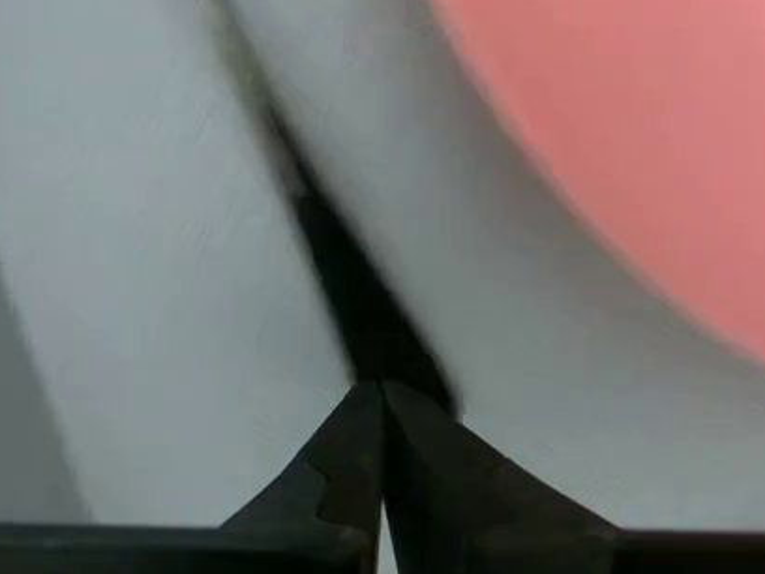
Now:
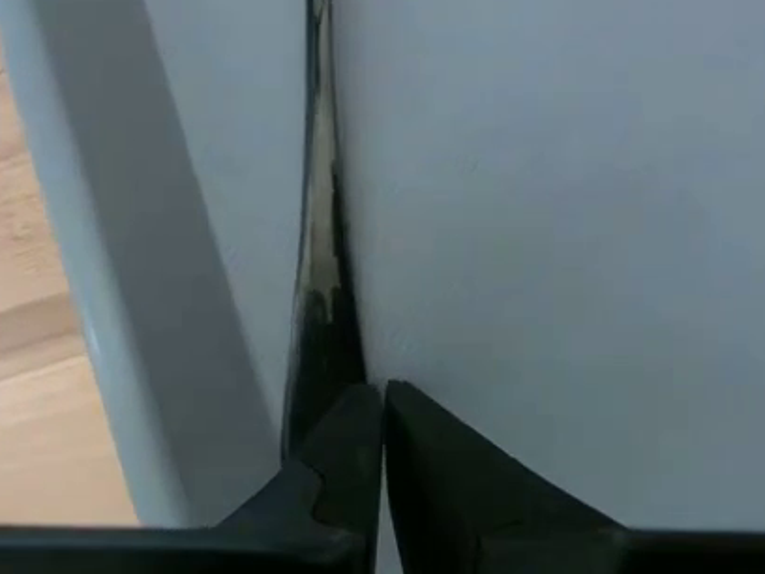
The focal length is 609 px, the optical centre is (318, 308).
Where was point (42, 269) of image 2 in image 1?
out of view
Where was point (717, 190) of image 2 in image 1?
[442, 233]
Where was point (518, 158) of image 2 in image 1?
[274, 190]
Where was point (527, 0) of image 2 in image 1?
[288, 33]
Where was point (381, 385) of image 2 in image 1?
on the gripper
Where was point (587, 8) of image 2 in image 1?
[342, 49]
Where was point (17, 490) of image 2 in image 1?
out of view
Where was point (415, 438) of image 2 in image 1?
on the gripper
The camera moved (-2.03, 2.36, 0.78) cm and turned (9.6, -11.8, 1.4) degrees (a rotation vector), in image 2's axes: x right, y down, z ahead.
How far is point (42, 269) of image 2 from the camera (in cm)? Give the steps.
Match in image 1: out of view, so can't triangulate
Depth: about 13.5 cm
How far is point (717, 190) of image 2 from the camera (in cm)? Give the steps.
Match in image 1: (442, 233)
Lens distortion: small
With the camera's turn undone = (442, 233) rotated by (-9.6, 11.8, -1.4) degrees = (578, 329)
Shift in x = 578 - 717 = -139 px
Pixels from centre = 578 - 318 = 260 px
Depth = (focal length * move right - pixels from centre * move ahead) / shift = (609 * (-2.03) - 260 * 0.78) / (-139) = (-1236.27 - 202.8) / (-139) = -1439.07 / (-139) = 10.4 cm
